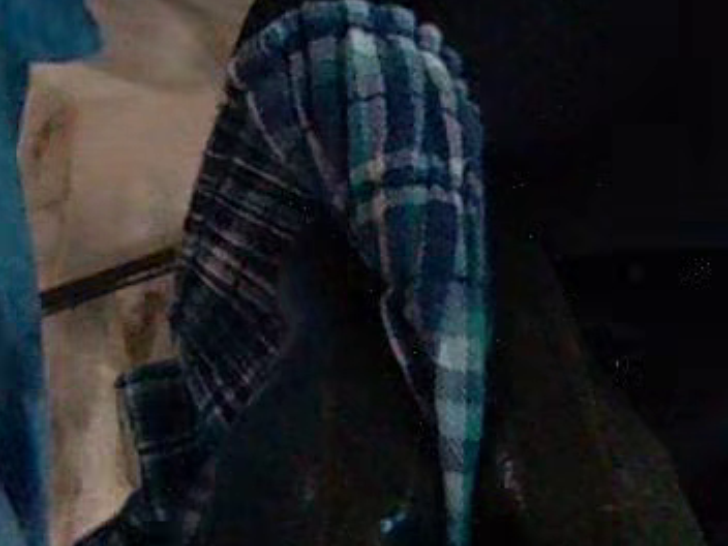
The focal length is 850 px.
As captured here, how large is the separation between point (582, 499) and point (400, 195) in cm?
2.7

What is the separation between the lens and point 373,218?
70 millimetres

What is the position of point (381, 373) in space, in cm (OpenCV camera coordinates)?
(0.1, 0.8, 6.5)

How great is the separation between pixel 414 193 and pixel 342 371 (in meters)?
0.016

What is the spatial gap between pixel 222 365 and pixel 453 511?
7.7 centimetres

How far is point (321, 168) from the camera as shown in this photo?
78 mm

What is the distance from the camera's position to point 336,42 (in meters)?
0.080

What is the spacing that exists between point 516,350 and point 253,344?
0.211 ft

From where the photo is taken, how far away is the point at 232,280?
125 millimetres

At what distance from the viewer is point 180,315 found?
0.545 feet

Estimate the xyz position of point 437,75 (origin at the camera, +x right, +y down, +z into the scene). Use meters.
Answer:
(0.007, -0.019, 0.078)

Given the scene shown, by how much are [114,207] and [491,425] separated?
0.962 metres

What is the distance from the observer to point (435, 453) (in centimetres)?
6.2

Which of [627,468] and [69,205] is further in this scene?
[69,205]

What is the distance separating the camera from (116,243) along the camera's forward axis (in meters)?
0.950

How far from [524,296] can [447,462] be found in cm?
1.7

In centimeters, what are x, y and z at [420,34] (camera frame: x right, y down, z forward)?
(0.6, -2.4, 8.2)

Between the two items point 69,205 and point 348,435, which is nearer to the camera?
point 348,435

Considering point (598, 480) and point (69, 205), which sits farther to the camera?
point (69, 205)

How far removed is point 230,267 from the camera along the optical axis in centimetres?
12.4

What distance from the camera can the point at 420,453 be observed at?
6.2 centimetres
